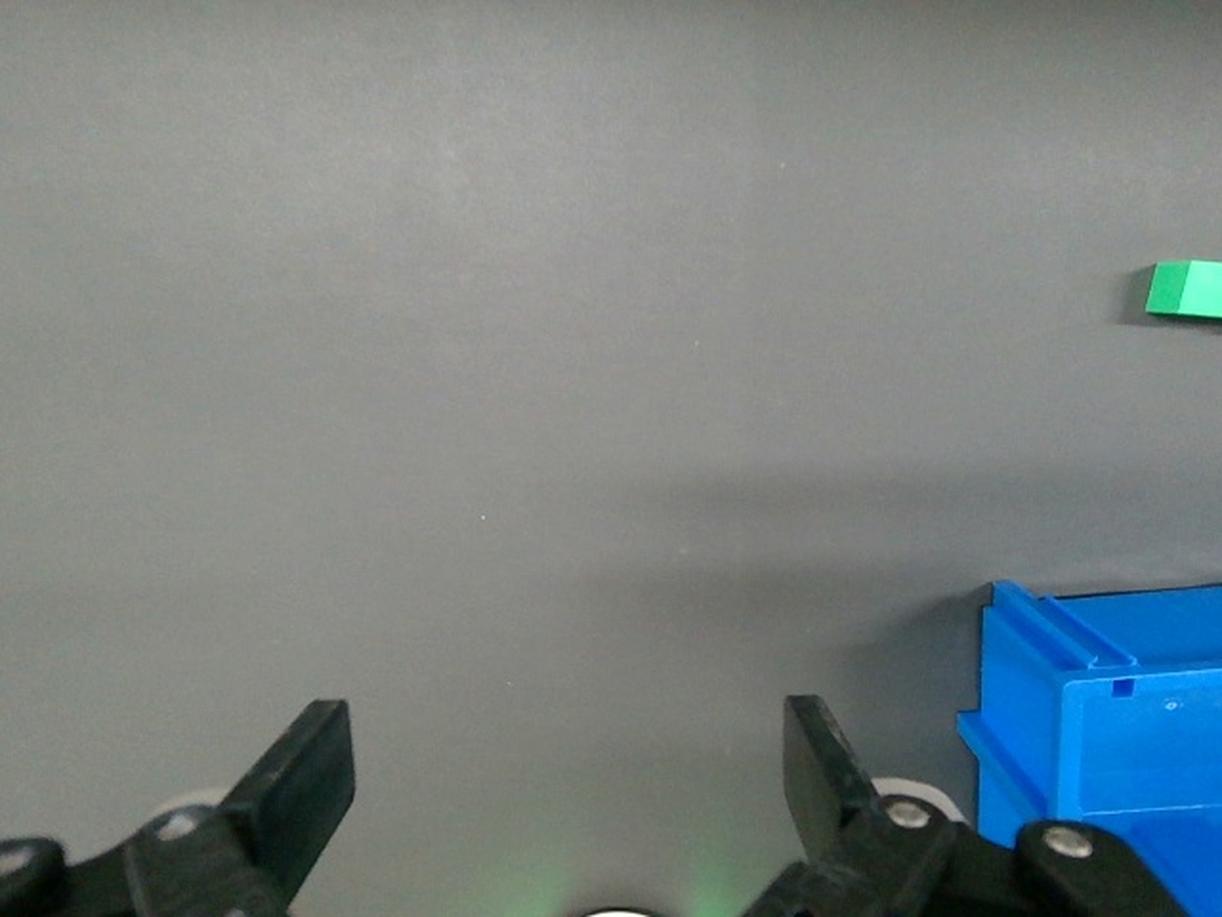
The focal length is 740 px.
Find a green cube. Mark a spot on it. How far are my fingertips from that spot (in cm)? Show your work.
Where the fingertips would meet: at (570, 746), depth ≈ 16.4 cm
Green cube: at (1186, 287), depth ≈ 50.3 cm
Forward = object depth − fingertip depth = 50.3 − 16.4 = 33.9 cm
Right of the fingertips ≈ 40.1 cm
Down from the fingertips ≈ -18.5 cm
Total distance = √(forward² + right² + down²) = √(33.9² + 40.1² + (-18.5)²) = 55.7 cm
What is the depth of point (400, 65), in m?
0.504
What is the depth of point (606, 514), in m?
0.574
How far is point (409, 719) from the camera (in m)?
0.613
